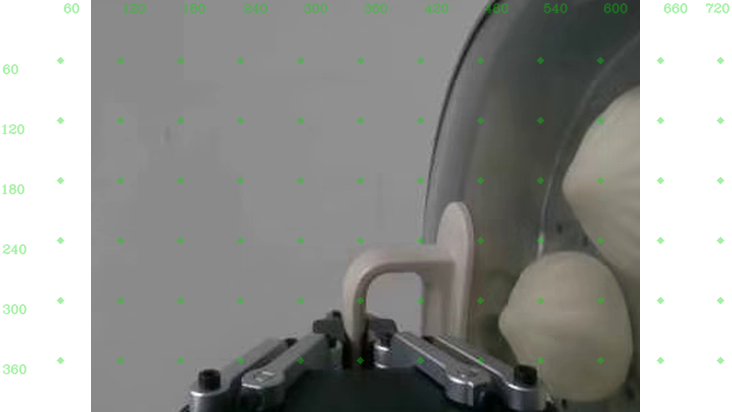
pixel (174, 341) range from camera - 48.8 cm
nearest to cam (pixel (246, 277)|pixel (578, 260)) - pixel (578, 260)
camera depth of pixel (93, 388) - 48.6 cm
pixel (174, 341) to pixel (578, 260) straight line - 40.7 cm
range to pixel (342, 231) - 49.1 cm
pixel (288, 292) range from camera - 49.2 cm
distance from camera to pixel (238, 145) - 47.5 cm
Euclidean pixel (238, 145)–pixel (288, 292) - 15.9 cm
